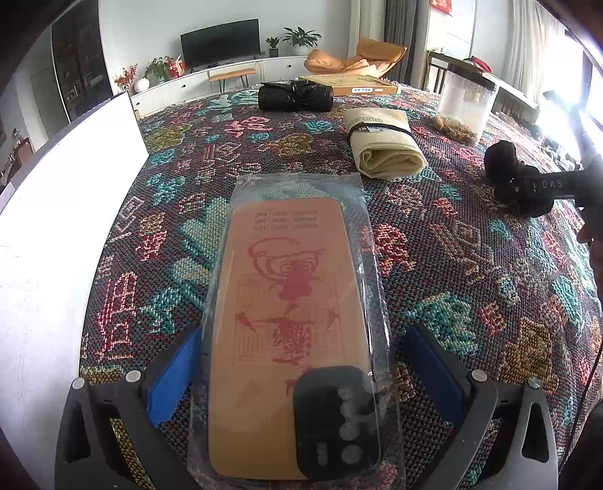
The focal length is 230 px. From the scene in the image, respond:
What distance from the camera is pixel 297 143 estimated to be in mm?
220

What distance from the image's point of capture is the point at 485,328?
10.5 cm

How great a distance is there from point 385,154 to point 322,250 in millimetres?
105

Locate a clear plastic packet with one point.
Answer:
(286, 301)

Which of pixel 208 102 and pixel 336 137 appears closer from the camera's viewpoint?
pixel 336 137

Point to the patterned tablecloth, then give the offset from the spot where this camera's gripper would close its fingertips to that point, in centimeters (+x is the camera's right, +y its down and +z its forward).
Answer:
(452, 264), offset (9.9, -3.2, 0.3)

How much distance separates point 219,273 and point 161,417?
80mm

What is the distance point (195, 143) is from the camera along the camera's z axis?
23.7cm

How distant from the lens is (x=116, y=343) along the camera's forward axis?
100 mm

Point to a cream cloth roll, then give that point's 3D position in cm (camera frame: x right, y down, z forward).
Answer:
(384, 147), at (6.2, -8.7, 16.0)

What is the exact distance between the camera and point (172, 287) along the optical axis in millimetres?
124

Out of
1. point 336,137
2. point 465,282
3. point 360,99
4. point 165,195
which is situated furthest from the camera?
point 360,99

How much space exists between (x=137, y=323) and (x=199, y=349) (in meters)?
0.051

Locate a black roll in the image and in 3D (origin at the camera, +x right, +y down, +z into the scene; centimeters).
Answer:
(296, 97), at (-1.2, -22.2, 26.3)

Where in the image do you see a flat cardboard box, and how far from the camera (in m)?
(350, 85), 0.340 m

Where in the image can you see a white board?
(75, 188)

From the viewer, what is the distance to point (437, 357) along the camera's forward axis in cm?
7.5

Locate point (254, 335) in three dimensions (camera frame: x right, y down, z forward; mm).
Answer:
(-22, 33, 95)

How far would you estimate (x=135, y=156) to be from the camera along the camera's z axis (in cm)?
19.8

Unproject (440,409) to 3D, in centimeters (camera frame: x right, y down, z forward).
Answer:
(5.2, 5.7, 6.4)

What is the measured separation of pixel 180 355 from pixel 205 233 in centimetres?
9.0

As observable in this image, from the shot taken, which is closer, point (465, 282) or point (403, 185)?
point (465, 282)

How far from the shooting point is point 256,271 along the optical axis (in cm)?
11.6
